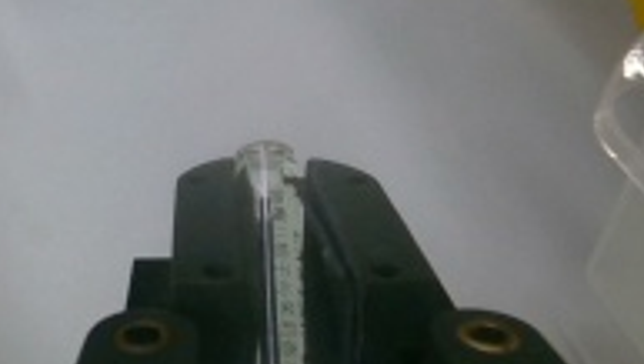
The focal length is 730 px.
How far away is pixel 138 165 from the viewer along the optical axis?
220 mm

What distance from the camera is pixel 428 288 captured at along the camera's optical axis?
7.1cm

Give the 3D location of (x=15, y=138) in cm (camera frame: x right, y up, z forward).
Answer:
(-10.2, 1.5, 23.0)

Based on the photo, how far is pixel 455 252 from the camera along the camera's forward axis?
19.8 cm

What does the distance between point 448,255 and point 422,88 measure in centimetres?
5.5

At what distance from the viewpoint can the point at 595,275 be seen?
0.611ft

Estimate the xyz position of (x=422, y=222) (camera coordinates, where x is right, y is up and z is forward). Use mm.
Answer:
(26, -11, 203)

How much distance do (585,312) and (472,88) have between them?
2.84 inches

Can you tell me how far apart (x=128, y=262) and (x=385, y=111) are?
0.09 metres

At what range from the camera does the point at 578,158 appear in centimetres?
20.9

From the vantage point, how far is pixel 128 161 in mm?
221

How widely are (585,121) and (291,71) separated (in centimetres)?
8.6

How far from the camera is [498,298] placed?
191 millimetres

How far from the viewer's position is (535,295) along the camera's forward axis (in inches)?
7.51

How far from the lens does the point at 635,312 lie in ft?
0.56

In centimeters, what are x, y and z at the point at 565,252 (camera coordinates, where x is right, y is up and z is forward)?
(6.0, -1.8, 19.6)
